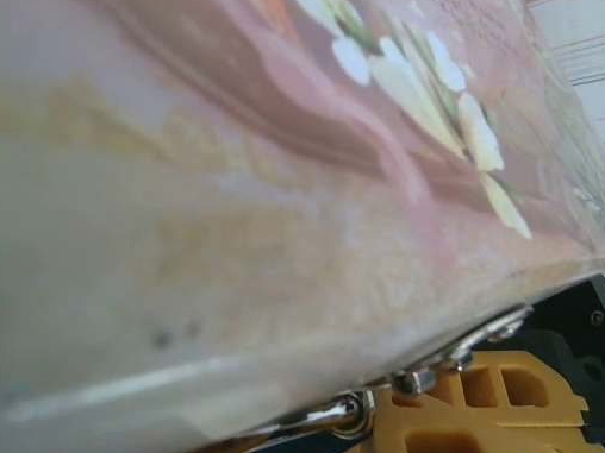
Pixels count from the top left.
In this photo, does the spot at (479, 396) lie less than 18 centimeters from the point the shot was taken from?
yep
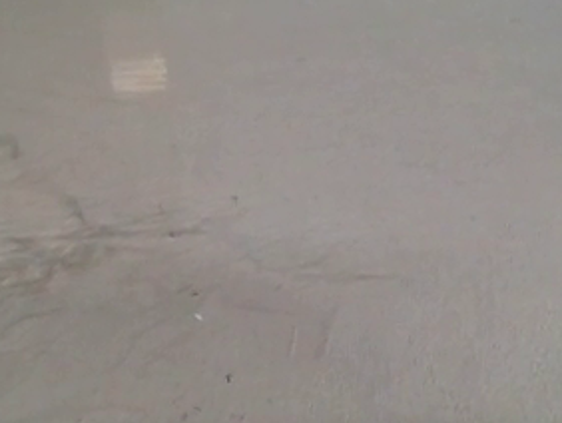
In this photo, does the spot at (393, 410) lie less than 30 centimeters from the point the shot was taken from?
yep
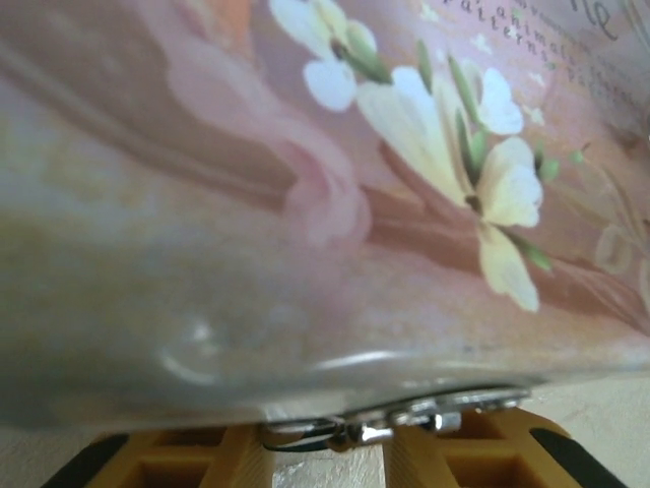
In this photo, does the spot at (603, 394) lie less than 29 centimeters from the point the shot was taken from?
yep
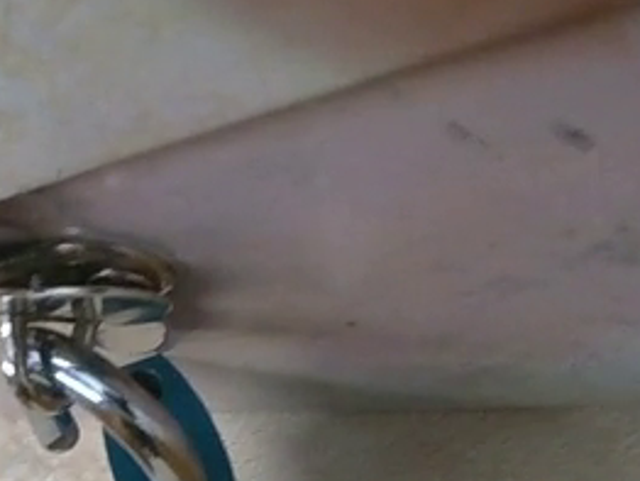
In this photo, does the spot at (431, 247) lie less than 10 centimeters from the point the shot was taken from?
yep
